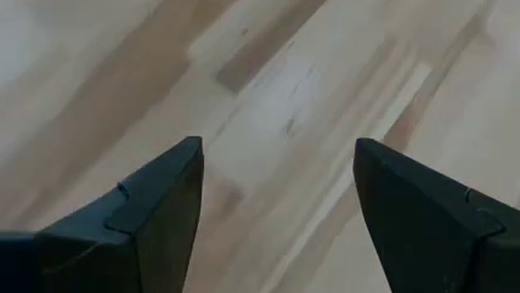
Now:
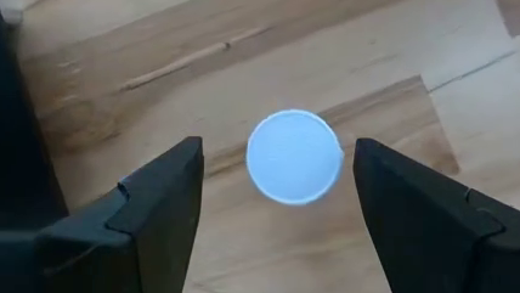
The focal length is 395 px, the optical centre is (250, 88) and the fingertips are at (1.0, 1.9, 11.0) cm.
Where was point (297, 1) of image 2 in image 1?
[82, 136]
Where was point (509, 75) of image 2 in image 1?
[245, 119]
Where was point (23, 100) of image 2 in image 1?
out of view
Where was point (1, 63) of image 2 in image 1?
out of view
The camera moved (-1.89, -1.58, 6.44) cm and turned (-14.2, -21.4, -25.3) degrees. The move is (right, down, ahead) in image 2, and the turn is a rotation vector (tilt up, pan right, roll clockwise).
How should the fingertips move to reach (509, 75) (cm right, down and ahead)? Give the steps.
Match in image 1: (245, 119)
Lens distortion: small
With the camera's turn undone = (245, 119) rotated by (14.2, 21.4, 25.3) degrees = (404, 50)
Disparity in x = 404 - 509 = -105 px
Pixels from centre = 404 - 250 = 154 px
Depth = (focal length · move right - pixels from centre · move ahead) / disparity = (395 · (-1.89) - 154 · 6.44) / (-105) = (-746.55 - 991.76) / (-105) = -1738.31 / (-105) = 16.6 cm
Right of the camera = (x - centre x) · depth / focal length = (509 - 250) · 16.6 / 395 = 10.9 cm
Down from the camera = (y - centre y) · depth / focal length = (75 - 88) · 16.6 / 395 = -0.5 cm
Offset = (right, down, depth) - fingertips = (10.9, -0.5, 16.6) - (1.0, 1.9, 11.0) = (9.9, -2.4, 5.6) cm
Between the fingers? no
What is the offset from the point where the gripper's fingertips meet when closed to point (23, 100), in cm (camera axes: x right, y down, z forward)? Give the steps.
Match in image 1: out of view, so can't triangulate
Depth ≈ 16.0 cm
Right of the camera = (x - centre x) · depth / focal length = (23 - 250) · 16.0 / 395 = -9.2 cm
Down from the camera = (y - centre y) · depth / focal length = (100 - 88) · 16.0 / 395 = 0.5 cm
Offset = (right, down, depth) - fingertips = (-9.2, 0.5, 16.0) - (1.0, 1.9, 11.0) = (-10.2, -1.4, 5.0) cm
Between the fingers? no
